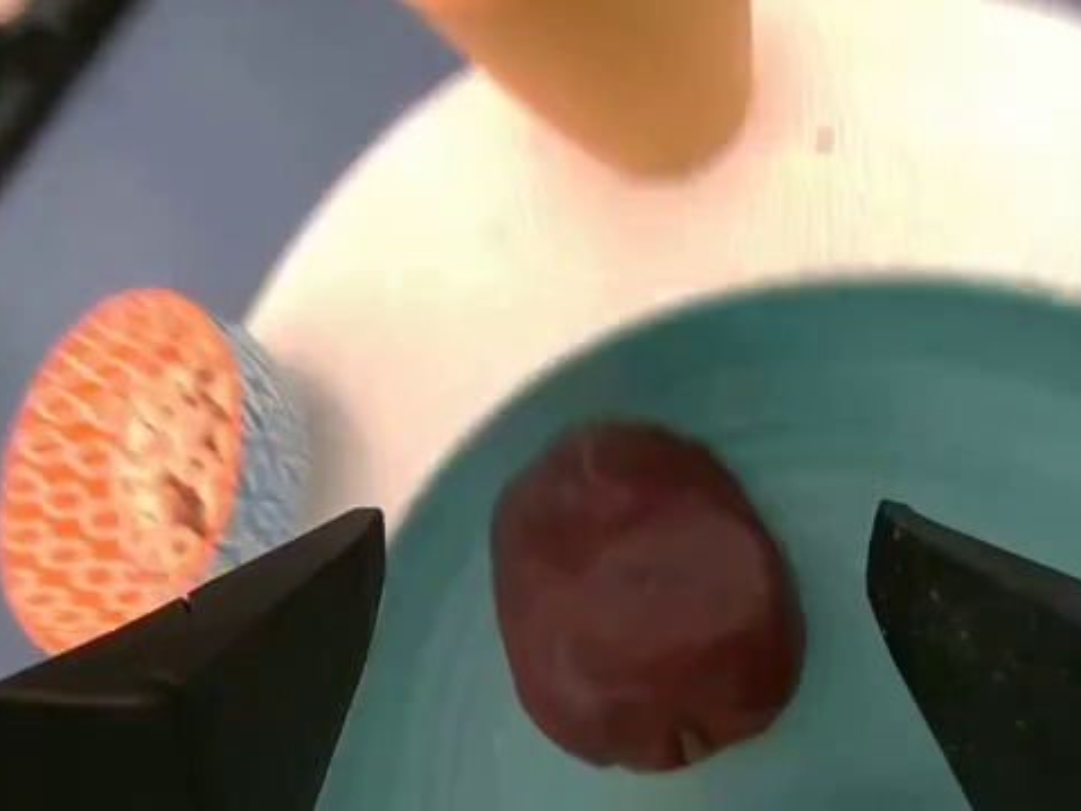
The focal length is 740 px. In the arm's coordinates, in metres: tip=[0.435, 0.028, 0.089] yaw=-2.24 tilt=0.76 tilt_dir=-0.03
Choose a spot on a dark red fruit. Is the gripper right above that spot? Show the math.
Dark red fruit: at (649, 616)
Going straight down, the gripper lands at: (687, 544)
Offset right in the picture ≈ -0.007 m
Offset up in the picture ≈ -0.012 m
Picture right, in the arm's axes = (cos(yaw), sin(yaw)) = (cos(-2.24), sin(-2.24)) = (-0.620, -0.784)
Picture up, in the arm's axes = (-sin(yaw), cos(yaw)) = (0.784, -0.620)
Move = offset right · picture right + offset up · picture up = -0.007 · (-0.620, -0.784) + (-0.012) · (0.784, -0.620) = (-0.005, 0.013) m
Target = tip + move = (0.435, 0.028) + (-0.005, 0.013) = (0.430, 0.041) m
Distance to move = √((-0.005)² + 0.013²) = 0.014 m
Lined up (within 0.02 m)? 0.014 < 0.02, so yes
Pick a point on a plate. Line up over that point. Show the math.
Plate: at (1010, 408)
Going straight down, the gripper lands at: (687, 544)
Offset right in the picture ≈ 0.054 m
Offset up in the picture ≈ 0.030 m
Picture right, in the arm's axes = (cos(yaw), sin(yaw)) = (cos(-2.24), sin(-2.24)) = (-0.620, -0.784)
Picture up, in the arm's axes = (-sin(yaw), cos(yaw)) = (0.784, -0.620)
Move = offset right · picture right + offset up · picture up = 0.054 · (-0.620, -0.784) + 0.030 · (0.784, -0.620) = (-0.010, -0.061) m
Target = tip + move = (0.435, 0.028) + (-0.010, -0.061) = (0.425, -0.033) m
Distance to move = √((-0.010)² + (-0.061)²) = 0.062 m
Lined up before the move (within 0.02 m)? 0.062 ≥ 0.02, so no
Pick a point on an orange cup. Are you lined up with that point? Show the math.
Orange cup: at (629, 68)
Going straight down, the gripper lands at: (687, 544)
Offset right in the picture ≈ -0.011 m
Offset up in the picture ≈ 0.105 m
Picture right, in the arm's axes = (cos(yaw), sin(yaw)) = (cos(-2.24), sin(-2.24)) = (-0.620, -0.784)
Picture up, in the arm's axes = (-sin(yaw), cos(yaw)) = (0.784, -0.620)
Move = offset right · picture right + offset up · picture up = -0.011 · (-0.620, -0.784) + 0.105 · (0.784, -0.620) = (0.089, -0.056) m
Target = tip + move = (0.435, 0.028) + (0.089, -0.056) = (0.524, -0.028) m
Distance to move = √(0.089² + (-0.056)²) = 0.105 m
Lined up (within 0.02 m)? 0.105 ≥ 0.02, so no
